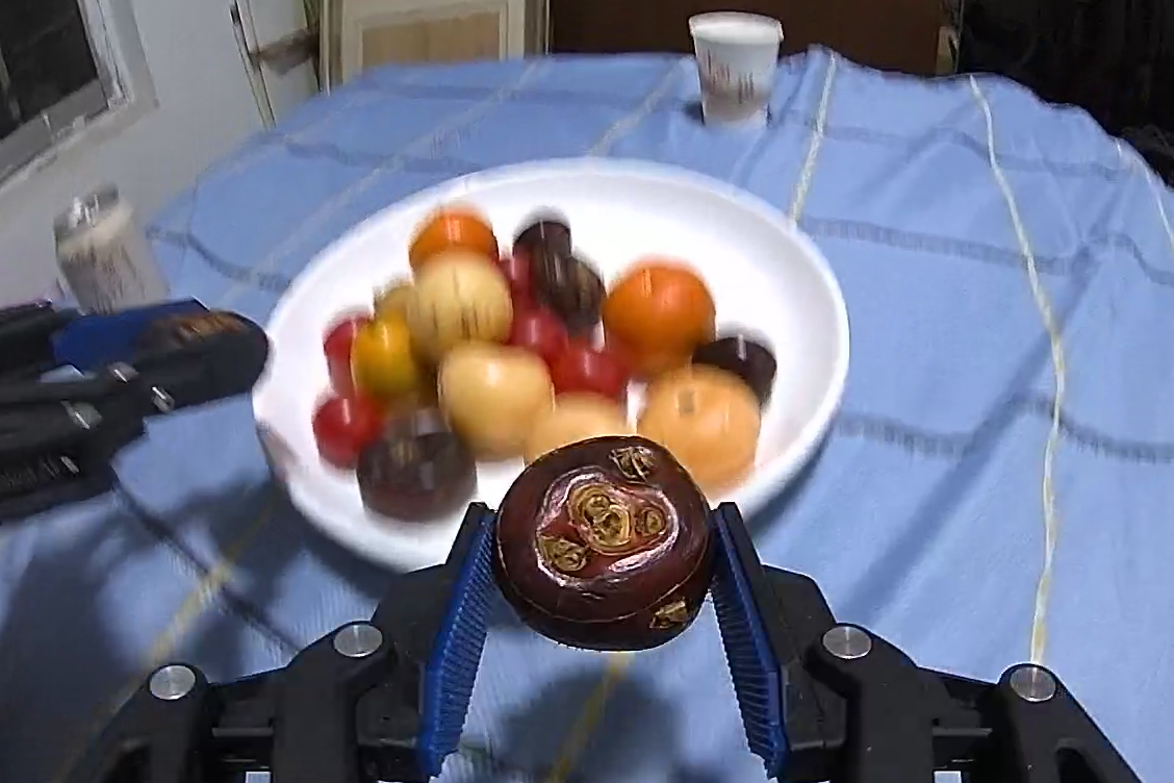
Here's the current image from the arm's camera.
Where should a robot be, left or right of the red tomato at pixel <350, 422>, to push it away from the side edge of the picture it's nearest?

left

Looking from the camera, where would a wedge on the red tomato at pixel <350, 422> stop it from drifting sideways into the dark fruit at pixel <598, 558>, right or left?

right

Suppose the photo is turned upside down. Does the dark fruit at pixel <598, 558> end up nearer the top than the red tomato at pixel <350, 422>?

yes

